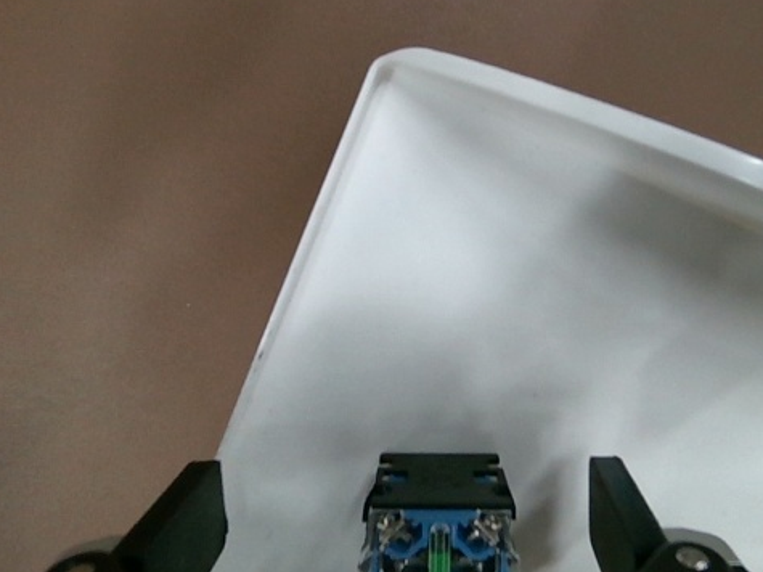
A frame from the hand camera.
How far do I need to slide sideways to line up with the button near [439, 537]?
To be in line with the button near [439, 537], the fingertips should slide 9 mm right.
How far above or below the gripper's pointing line is the button near [439, 537] in the wrist camera image?
Aligning the fingers with the button near [439, 537], as seen in the wrist camera, takes a vertical move of 3 mm down.
